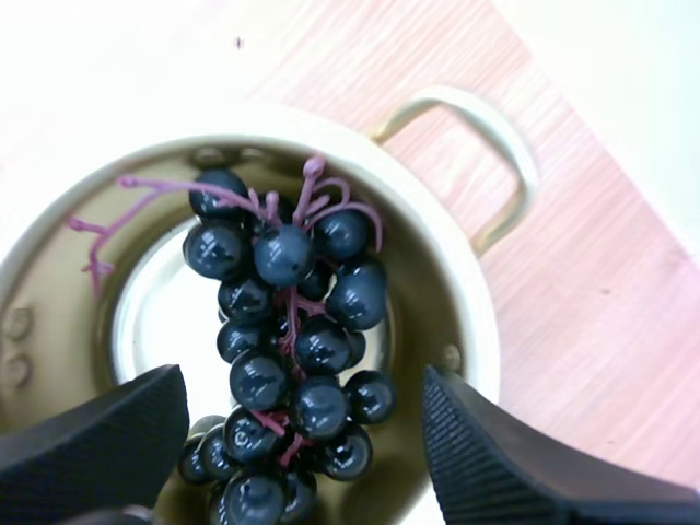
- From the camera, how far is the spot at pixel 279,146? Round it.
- Approximately 13 centimetres.
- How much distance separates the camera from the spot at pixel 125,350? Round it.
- Approximately 19 centimetres.
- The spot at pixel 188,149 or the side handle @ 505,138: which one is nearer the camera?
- The spot at pixel 188,149.
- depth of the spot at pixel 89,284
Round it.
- Approximately 16 centimetres.
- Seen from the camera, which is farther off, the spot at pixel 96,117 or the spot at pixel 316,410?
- The spot at pixel 96,117.
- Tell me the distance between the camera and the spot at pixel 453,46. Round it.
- Approximately 22 centimetres.
